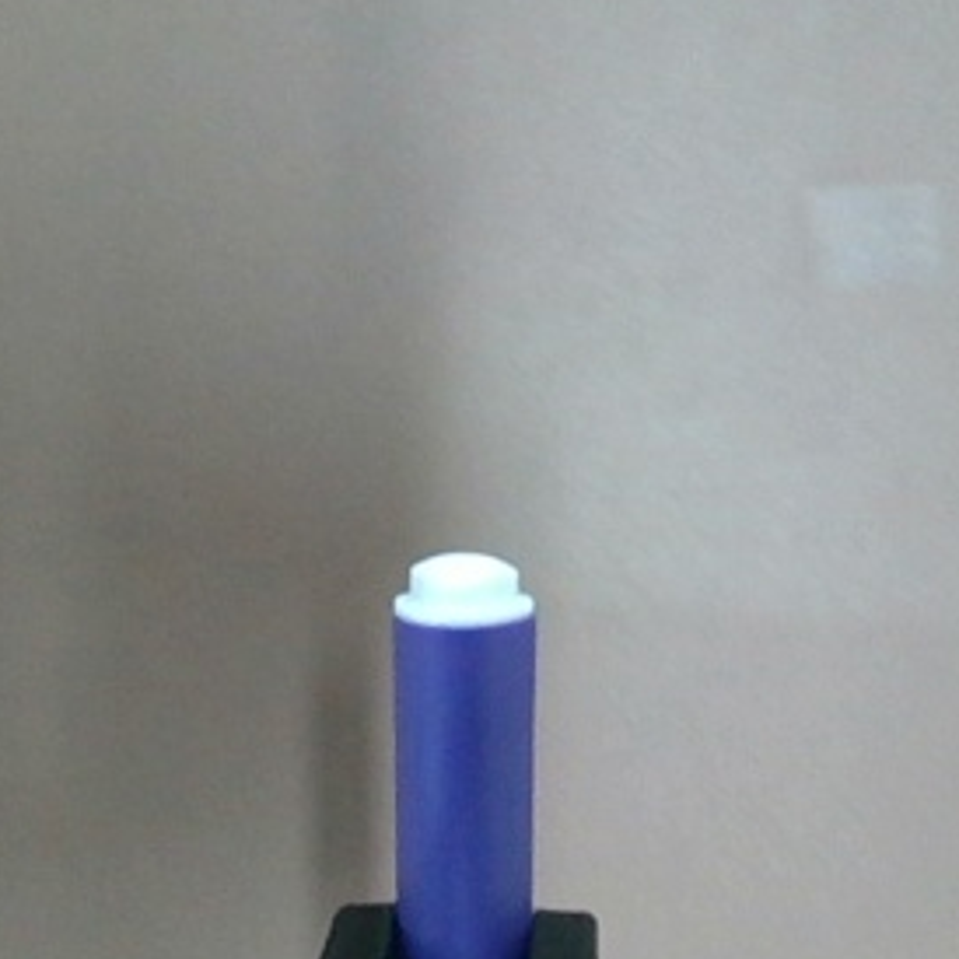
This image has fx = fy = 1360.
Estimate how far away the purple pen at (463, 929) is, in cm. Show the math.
Real size ≈ 1.5 cm
Edges: (397, 929), (530, 929)
Size in pixels = 530 - 397 = 133 px
Distance = focal length · real size / size in pixels = 1360 · 1.5 / 133 = 15.3 cm
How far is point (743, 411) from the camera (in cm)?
32.5
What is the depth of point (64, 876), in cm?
32.6
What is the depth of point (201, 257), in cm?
31.6
